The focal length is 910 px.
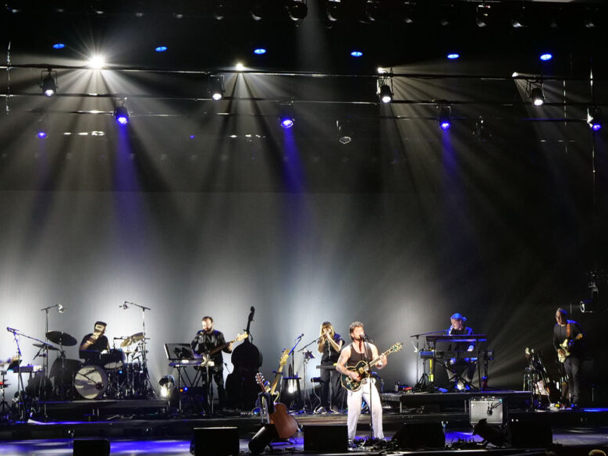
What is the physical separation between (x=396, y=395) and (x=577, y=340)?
3168 mm

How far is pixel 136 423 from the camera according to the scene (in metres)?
13.5

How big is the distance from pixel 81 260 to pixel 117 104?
10.9ft

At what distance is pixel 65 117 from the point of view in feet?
56.4

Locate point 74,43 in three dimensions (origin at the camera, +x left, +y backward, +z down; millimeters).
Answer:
(3685, -14834, -2967)

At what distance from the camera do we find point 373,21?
11815 mm

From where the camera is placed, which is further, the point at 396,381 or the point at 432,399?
the point at 396,381

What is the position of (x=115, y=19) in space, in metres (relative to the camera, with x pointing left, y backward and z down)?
(2.63, -12.85, -2.91)

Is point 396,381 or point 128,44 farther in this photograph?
point 396,381

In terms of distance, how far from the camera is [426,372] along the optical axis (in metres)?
17.3

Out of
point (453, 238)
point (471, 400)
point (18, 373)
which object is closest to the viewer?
point (471, 400)

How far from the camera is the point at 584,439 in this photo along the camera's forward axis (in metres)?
12.0

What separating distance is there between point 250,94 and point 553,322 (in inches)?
294

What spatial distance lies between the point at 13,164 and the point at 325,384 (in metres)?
7.26

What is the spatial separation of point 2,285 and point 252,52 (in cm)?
678

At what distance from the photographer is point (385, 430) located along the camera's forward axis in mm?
13623

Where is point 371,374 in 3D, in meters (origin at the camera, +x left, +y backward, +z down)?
(-0.86, -11.68, 1.88)

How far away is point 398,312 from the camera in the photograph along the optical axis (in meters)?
18.5

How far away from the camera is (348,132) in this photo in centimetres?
1689

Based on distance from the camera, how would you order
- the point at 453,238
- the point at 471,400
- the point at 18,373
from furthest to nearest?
1. the point at 453,238
2. the point at 18,373
3. the point at 471,400

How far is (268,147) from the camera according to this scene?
59.4 feet

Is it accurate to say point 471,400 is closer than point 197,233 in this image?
Yes

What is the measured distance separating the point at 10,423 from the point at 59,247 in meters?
5.08
